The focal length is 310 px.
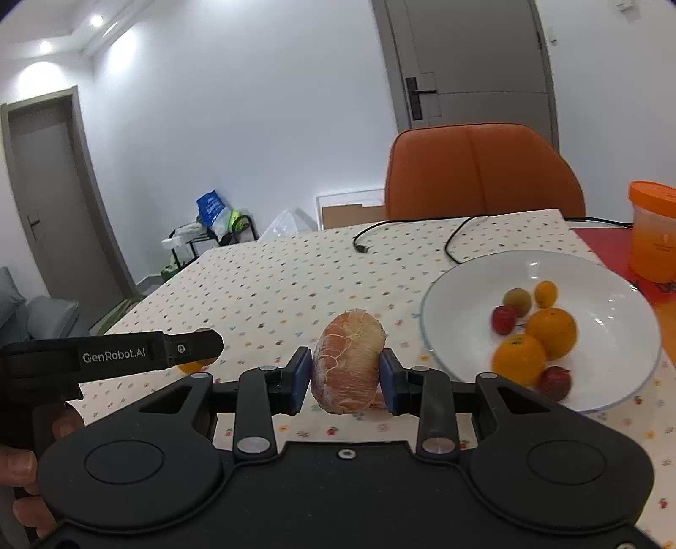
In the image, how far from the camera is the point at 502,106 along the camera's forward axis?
4.379ft

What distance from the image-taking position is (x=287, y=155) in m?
1.760

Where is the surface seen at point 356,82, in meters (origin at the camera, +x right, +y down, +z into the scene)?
(0.051, -1.059, 1.470)

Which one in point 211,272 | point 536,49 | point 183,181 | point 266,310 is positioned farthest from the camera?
point 183,181

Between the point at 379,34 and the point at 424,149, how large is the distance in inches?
48.18

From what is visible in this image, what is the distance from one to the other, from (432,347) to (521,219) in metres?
0.375

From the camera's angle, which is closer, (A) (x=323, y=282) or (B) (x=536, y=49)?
(A) (x=323, y=282)

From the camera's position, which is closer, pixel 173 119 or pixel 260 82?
pixel 260 82

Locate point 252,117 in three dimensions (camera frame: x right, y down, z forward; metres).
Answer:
(-0.580, -0.984, 1.679)

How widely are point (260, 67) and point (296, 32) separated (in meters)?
0.305

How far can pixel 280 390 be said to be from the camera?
0.093 m

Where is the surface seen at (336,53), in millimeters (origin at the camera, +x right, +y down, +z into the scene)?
(-59, -1230, 1401)

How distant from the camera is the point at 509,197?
2.082 ft

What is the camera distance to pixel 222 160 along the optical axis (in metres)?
1.857

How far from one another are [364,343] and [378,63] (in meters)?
1.731

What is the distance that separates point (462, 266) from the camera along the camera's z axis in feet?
0.972

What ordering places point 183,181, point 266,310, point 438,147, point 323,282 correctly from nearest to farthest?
point 266,310 → point 323,282 → point 438,147 → point 183,181

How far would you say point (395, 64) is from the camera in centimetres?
136.2

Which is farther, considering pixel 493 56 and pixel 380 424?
pixel 493 56

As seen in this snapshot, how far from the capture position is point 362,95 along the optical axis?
1.501m

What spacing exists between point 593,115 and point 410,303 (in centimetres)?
133.0

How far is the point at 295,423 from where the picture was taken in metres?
0.215

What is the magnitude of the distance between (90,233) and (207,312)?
8.741ft
